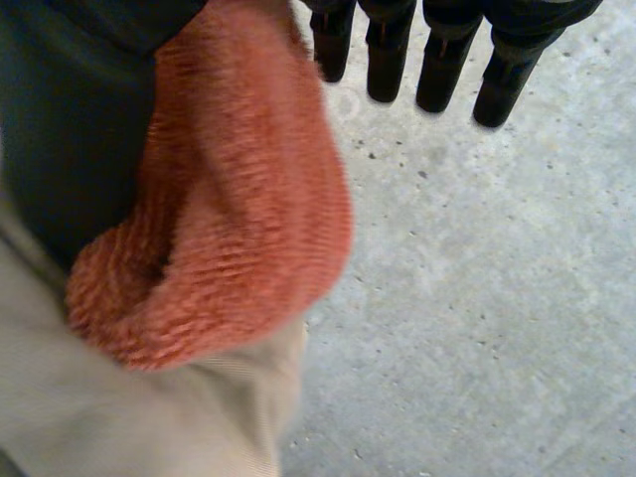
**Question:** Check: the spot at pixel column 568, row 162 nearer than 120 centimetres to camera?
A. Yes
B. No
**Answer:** A.

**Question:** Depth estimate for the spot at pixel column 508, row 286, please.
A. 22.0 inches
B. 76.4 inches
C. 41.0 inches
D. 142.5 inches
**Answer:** A.

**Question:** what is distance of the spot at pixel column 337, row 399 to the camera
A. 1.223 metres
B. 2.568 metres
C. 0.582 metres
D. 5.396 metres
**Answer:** C.

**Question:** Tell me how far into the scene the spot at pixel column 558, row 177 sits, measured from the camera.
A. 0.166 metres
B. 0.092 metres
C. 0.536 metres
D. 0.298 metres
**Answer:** C.

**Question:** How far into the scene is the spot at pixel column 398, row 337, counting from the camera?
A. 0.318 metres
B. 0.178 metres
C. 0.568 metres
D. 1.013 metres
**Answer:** C.

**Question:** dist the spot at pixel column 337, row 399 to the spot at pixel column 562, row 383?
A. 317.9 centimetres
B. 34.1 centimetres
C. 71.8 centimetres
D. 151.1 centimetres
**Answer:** B.

